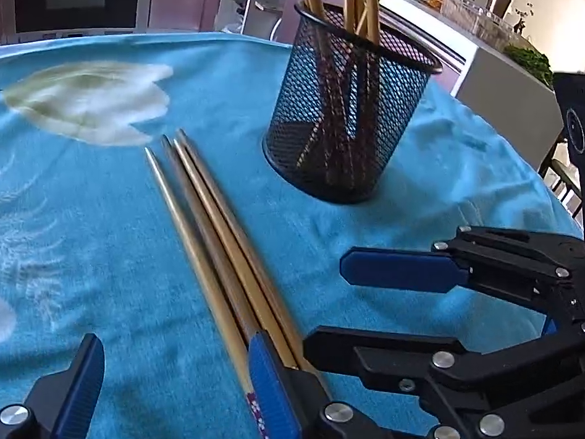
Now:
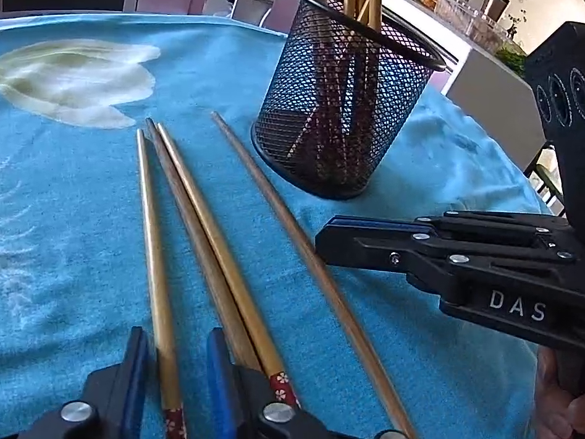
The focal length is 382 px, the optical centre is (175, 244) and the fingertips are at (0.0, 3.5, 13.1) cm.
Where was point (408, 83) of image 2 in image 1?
[406, 89]
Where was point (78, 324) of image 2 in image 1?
[105, 326]
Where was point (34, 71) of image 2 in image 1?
[53, 93]
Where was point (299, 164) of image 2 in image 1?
[308, 172]
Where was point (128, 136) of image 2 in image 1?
[145, 153]
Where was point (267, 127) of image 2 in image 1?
[276, 138]
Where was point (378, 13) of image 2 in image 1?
[377, 24]
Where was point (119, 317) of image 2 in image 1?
[142, 320]
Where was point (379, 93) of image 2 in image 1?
[380, 100]
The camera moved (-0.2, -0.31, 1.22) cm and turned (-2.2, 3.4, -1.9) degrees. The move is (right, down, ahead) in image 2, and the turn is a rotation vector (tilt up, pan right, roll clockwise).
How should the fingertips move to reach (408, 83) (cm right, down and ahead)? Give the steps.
Same point in image 1: (406, 89)
Lens distortion: significant, but it mostly cancels in the depth
With the camera's turn undone = (406, 89) rotated by (2.2, -3.4, 1.9) degrees = (384, 85)
Parallax in x = 384 − 408 = -24 px
Pixels from centre = 384 − 175 = 209 px
Depth = (focal length × move right − pixels from centre × move ahead) ÷ parallax = (382 × (-0.2) − 209 × 1.22) ÷ (-24) = (-76.4 − 254.98) ÷ (-24) = -331.38 ÷ (-24) = 13.8 cm
Right of the camera ≈ 10.6 cm
Down from the camera ≈ -7.3 cm
Offset = (right, down, depth) − fingertips = (10.6, -7.3, 13.8) − (0.0, 3.5, 13.1) = (10.6, -10.8, 0.7) cm
Between the fingers? no
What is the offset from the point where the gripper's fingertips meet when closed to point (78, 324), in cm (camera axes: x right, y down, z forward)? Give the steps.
Same point in image 1: (105, 326)
Lens distortion: small
With the camera's turn undone = (105, 326) rotated by (2.2, -3.4, 1.9) degrees = (79, 309)
Parallax in y = 309 − 324 = -15 px
Pixels from centre = 309 − 244 = 65 px
Depth = (focal length × move down − pixels from centre × move ahead) ÷ parallax = (382 × (-0.31) − 65 × 1.22) ÷ (-15) = (-118.42 − 79.3) ÷ (-15) = -197.72 ÷ (-15) = 13.2 cm
Right of the camera = (x − centre x) × depth ÷ focal length = (78 − 175) × 13.2 ÷ 382 = -3.4 cm
Down from the camera = (y − centre y) × depth ÷ focal length = (324 − 244) × 13.2 ÷ 382 = 2.8 cm
Offset = (right, down, depth) − fingertips = (-3.4, 2.8, 13.2) − (0.0, 3.5, 13.1) = (-3.4, -0.7, 0.1) cm
Between the fingers? maybe
